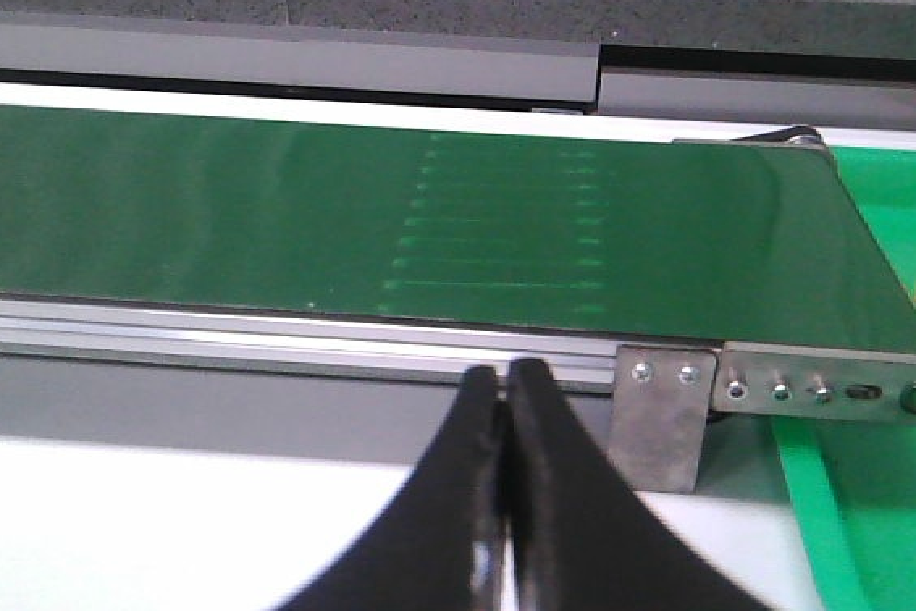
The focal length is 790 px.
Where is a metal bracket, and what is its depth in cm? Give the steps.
Location: (666, 411)
Edge pixels: (610, 413), (705, 424)
Size in pixels = √((705 − 610)² + (424 − 413)²) = 96 px
True size ≈ 3.4 cm
Distance from the camera = focal length × true size ÷ size in pixels = 790 × 3.4 ÷ 96 = 28.0 cm
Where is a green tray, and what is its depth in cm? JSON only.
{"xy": [895, 514], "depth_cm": 29.0}
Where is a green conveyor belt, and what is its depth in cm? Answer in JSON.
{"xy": [474, 227], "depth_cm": 32.6}
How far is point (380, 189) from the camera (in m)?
0.349
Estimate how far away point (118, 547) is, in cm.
27.8
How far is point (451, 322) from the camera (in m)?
0.276
